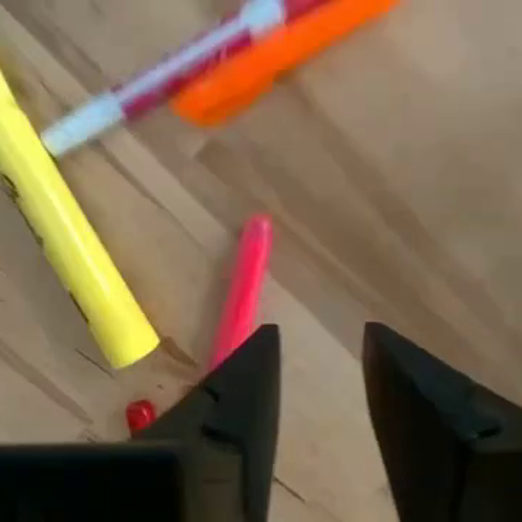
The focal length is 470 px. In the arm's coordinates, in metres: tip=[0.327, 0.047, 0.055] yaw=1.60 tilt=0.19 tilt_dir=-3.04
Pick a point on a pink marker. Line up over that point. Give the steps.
Pink marker: at (242, 290)
Going straight down, the gripper lands at: (310, 282)
Error right in the picture: about -0.024 m
Error up in the picture: about -0.002 m
Picture right, in the arm's axes = (cos(yaw), sin(yaw)) = (cos(1.60), sin(1.60)) = (-0.029, 1.000)
Picture up, in the arm's axes = (-sin(yaw), cos(yaw)) = (-1.000, -0.029)
Move = error right * picture right + error up * picture up = -0.024 * (-0.029, 1.000) + (-0.002) * (-1.000, -0.029) = (0.003, -0.024) m
Goal = tip + move = (0.327, 0.047) + (0.003, -0.024) = (0.330, 0.023) m
Distance to move = sqrt(0.003^2 + (-0.024)^2) = 0.024 m
Lined up already (within 0.02 m)? 0.024 >= 0.02, so no
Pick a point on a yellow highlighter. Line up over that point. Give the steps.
Yellow highlighter: at (41, 189)
Going straight down, the gripper lands at: (310, 282)
Error right in the picture: about -0.088 m
Error up in the picture: about 0.034 m
Picture right, in the arm's axes = (cos(yaw), sin(yaw)) = (cos(1.60), sin(1.60)) = (-0.029, 1.000)
Picture up, in the arm's axes = (-sin(yaw), cos(yaw)) = (-1.000, -0.029)
Move = error right * picture right + error up * picture up = -0.088 * (-0.029, 1.000) + 0.034 * (-1.000, -0.029) = (-0.031, -0.089) m
Goal = tip + move = (0.327, 0.047) + (-0.031, -0.089) = (0.296, -0.042) m
Distance to move = sqrt((-0.031)^2 + (-0.089)^2) = 0.094 m
Lined up already (within 0.02 m)? 0.094 >= 0.02, so no
